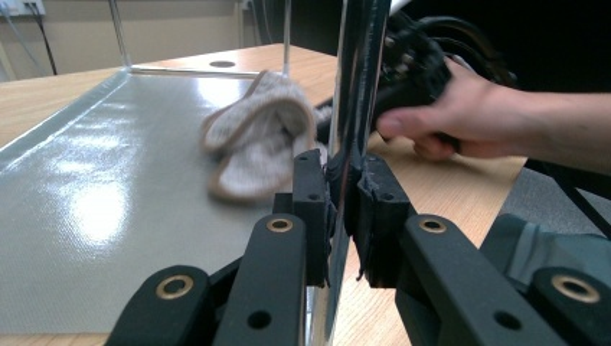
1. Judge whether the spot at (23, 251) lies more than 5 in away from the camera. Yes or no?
Yes.
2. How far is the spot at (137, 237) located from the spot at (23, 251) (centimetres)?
~6.7 cm.
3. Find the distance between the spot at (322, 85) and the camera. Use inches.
~20.7 in.
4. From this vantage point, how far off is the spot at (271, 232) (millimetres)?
~71 mm.
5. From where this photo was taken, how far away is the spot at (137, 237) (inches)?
~8.6 in.
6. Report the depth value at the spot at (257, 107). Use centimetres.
~28.0 cm.
